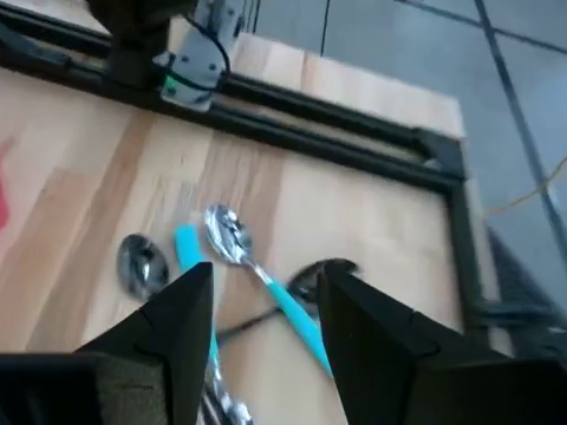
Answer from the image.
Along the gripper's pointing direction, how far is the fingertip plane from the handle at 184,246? approximately 202 mm
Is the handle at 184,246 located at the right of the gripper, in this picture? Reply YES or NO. NO
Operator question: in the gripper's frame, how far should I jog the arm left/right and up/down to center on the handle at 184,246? 49 mm to the left; 85 mm down
